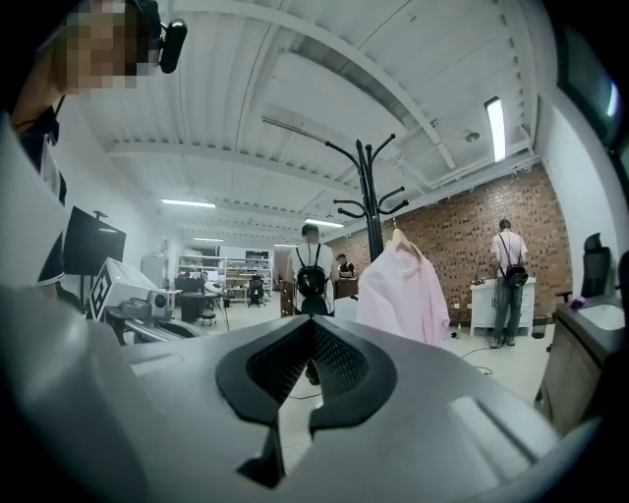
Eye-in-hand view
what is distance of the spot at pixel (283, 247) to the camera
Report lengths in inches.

Approximately 217.4 in.

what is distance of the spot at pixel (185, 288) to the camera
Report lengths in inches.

Approximately 108.8 in.

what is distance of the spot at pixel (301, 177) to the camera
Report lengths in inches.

Approximately 94.3 in.

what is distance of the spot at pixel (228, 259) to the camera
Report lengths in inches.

Approximately 187.9 in.

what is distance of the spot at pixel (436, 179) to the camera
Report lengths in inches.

Approximately 83.2 in.

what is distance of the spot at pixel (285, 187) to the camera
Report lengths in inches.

Approximately 116.4 in.

